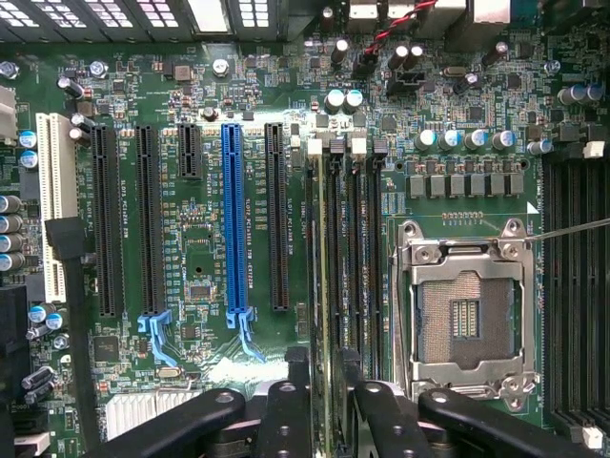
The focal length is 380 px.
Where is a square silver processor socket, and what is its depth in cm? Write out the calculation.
Position in the image: (467, 309)
Edges: (397, 317), (533, 315)
Size in pixels = √((533 - 397)² + (317 - 315)²) = 136 px
Real size ≈ 7.4 cm
Distance = focal length · real size / size in pixels = 380 · 7.4 / 136 = 20.7 cm
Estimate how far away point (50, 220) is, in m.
0.159
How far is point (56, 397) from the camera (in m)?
0.184
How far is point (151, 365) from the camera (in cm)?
18.6
